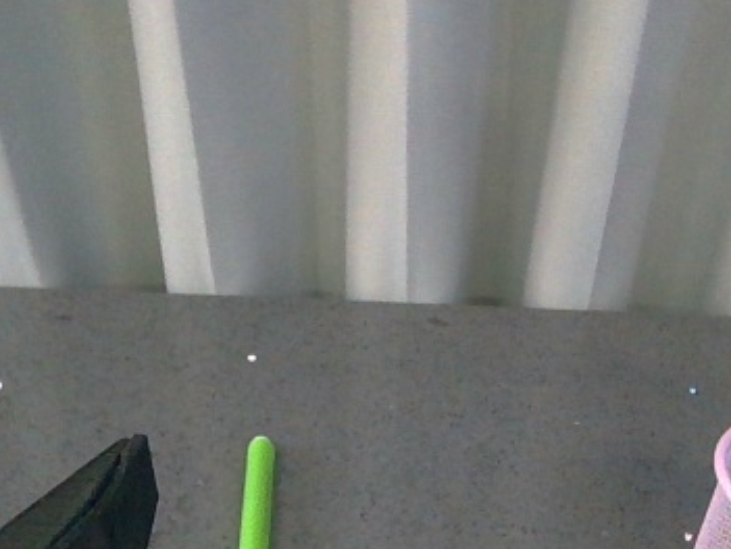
**Question:** Estimate the depth separation of the spot at (200, 142) relative to the spot at (269, 495). Give it in cm.
**Answer:** 11.9 cm.

**Question:** Could you estimate how far the spot at (23, 412) is from the camera in cm?
**Answer:** 54.1 cm.

**Question:** Between the spot at (186, 387) and the spot at (123, 202), which is further from where the shot was taken?
**Answer:** The spot at (123, 202).

**Question:** what is distance of the spot at (719, 385) to the camera
Give it in cm.
**Answer:** 58.0 cm.

**Question:** What's the distance to the spot at (42, 127) from the camera position in cm?
**Answer:** 62.4 cm.

**Question:** How far would I have to move to get from the spot at (23, 412) to the spot at (200, 142) in a straight line in cm?
**Answer:** 21.5 cm.

